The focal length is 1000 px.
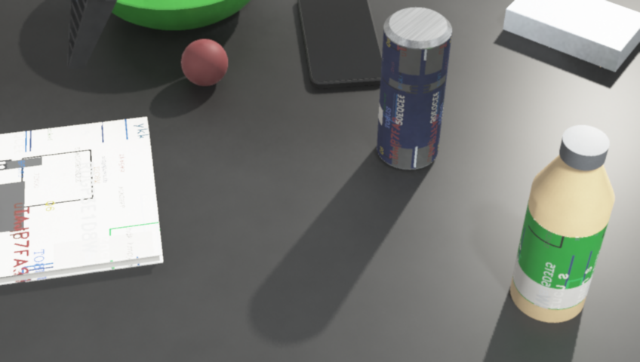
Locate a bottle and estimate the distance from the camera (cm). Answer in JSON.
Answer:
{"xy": [564, 228], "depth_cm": 66.7}

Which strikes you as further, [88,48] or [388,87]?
[388,87]

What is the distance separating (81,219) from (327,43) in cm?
30.8

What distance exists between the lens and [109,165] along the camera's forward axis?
84.0cm

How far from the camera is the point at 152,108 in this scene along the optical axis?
90.8 cm

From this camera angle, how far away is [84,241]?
2.550 ft

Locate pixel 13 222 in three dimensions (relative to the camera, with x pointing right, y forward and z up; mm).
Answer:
(-243, 791, -33)

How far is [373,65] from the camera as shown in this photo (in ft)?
3.092

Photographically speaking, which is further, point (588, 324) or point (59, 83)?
point (59, 83)

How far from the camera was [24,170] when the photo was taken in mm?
834

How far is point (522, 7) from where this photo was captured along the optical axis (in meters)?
0.982

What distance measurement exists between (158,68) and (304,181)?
0.208m

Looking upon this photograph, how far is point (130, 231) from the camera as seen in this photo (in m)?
0.785

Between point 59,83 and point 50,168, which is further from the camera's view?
point 59,83

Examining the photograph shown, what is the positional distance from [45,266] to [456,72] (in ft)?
1.385

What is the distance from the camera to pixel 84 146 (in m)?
0.856

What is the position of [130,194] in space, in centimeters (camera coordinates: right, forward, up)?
(-15.4, 81.4, -1.1)

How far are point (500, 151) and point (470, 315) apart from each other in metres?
0.185

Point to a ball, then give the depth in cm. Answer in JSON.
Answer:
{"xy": [204, 62], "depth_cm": 90.1}
